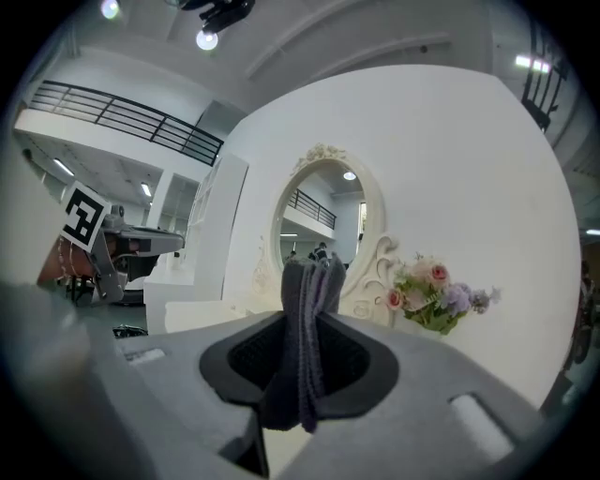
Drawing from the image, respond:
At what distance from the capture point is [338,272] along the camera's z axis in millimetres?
115

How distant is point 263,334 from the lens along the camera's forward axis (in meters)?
0.073

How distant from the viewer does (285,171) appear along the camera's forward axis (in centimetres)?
80.0

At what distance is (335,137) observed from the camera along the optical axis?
58.5 centimetres

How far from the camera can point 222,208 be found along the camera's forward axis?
1.087m

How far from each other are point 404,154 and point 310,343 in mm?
584

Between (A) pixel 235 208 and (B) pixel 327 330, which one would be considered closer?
(B) pixel 327 330

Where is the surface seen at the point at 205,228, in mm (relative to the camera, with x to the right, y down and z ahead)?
(-743, -92, 988)

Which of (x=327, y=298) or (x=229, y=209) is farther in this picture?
(x=229, y=209)

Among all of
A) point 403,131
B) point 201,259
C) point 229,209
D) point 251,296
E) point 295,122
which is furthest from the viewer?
point 229,209

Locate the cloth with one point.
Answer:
(302, 376)

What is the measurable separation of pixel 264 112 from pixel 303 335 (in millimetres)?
2282

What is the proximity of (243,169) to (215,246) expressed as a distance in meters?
0.754

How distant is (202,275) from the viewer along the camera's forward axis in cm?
96.4

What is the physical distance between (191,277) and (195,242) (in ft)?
1.742

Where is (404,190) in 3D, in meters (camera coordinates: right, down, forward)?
(0.319, -0.152, 0.366)

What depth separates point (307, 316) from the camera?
0.096 metres

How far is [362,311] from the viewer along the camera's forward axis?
371mm
